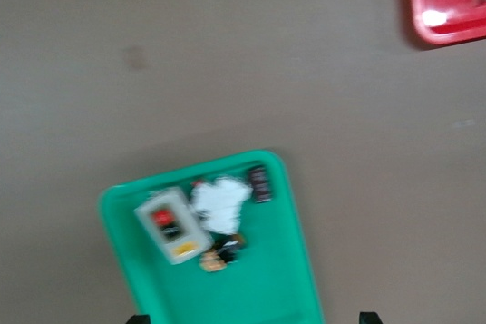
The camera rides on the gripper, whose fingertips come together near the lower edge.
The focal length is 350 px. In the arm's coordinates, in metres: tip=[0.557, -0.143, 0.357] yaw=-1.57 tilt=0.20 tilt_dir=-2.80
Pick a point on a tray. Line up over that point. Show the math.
Tray: at (255, 309)
Going straight down, the gripper lands at: (255, 163)
Error right in the image ≈ -0.009 m
Error up in the image ≈ -0.246 m
Image right, in the arm's axes = (cos(yaw), sin(yaw)) = (cos(-1.57), sin(-1.57)) = (0.001, -1.000)
Image up, in the arm's axes = (-sin(yaw), cos(yaw)) = (1.000, 0.001)
Move = error right · image right + error up · image up = -0.009 · (0.001, -1.000) + (-0.246) · (1.000, 0.001) = (-0.246, 0.009) m
Goal = tip + move = (0.557, -0.143) + (-0.246, 0.009) = (0.311, -0.134) m
Distance to move = √((-0.246)² + 0.009²) = 0.246 m
Lined up to begin with (within 0.02 m)? 0.246 ≥ 0.02, so no
